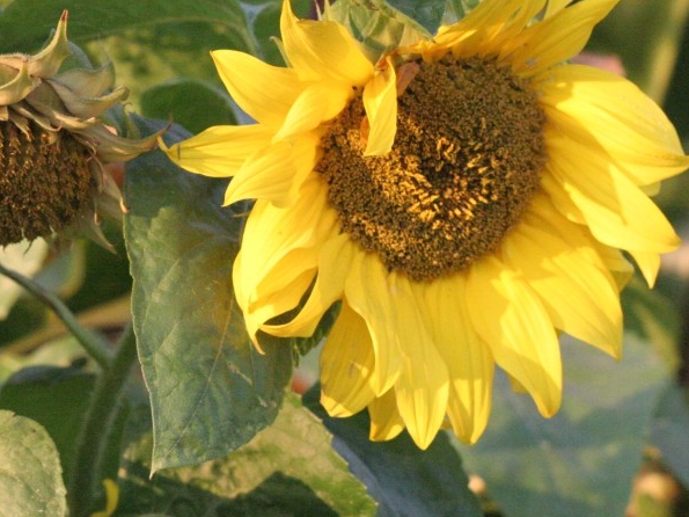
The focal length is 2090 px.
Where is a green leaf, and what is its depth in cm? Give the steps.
Pixel: (193, 318)
Opposite edges: (147, 128), (221, 454)
Apparent span = √((221 - 147)² + (454 - 128)²) = 334 px
Real span ≈ 13.0 cm
Depth = focal length × real span / apparent span = 2090 × 13.0 / 334 = 81.3 cm
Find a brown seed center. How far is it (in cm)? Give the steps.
Pixel: (438, 167)
Opposite edges: (357, 241), (528, 88)
Apparent span = √((528 - 357)² + (241 - 88)²) = 229 px
Real span ≈ 9.5 cm
Depth = focal length × real span / apparent span = 2090 × 9.5 / 229 = 86.7 cm
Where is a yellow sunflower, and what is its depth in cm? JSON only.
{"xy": [447, 198], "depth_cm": 86.3}
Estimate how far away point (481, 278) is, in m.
0.890
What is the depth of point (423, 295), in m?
0.879
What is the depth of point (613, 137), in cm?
86.4
